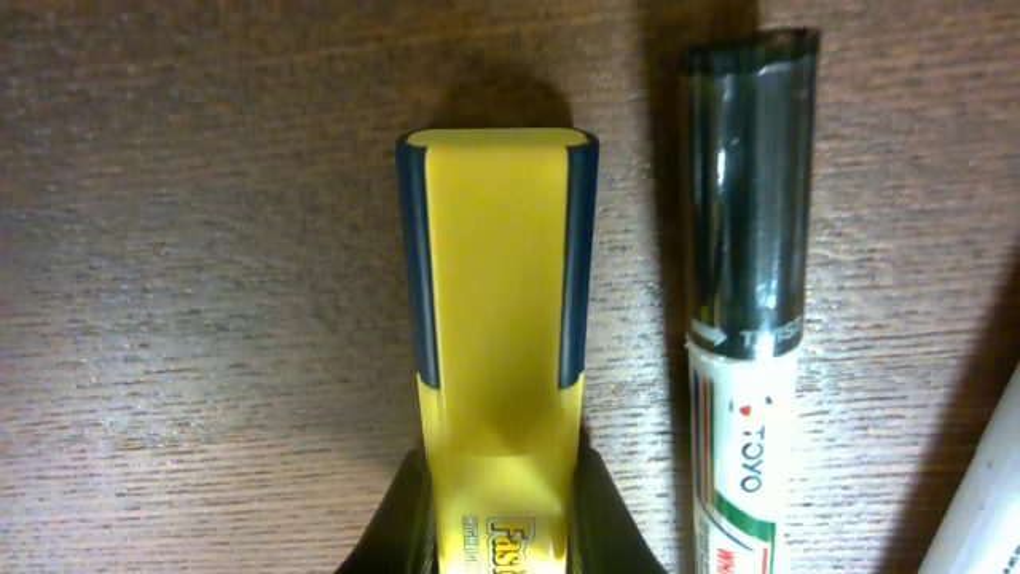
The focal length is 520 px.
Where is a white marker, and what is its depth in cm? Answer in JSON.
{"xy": [749, 72], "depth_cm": 5.7}
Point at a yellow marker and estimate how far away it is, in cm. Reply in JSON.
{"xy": [498, 184], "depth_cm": 6.0}
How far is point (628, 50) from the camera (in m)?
0.065
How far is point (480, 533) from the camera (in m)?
0.084
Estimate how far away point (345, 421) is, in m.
0.094
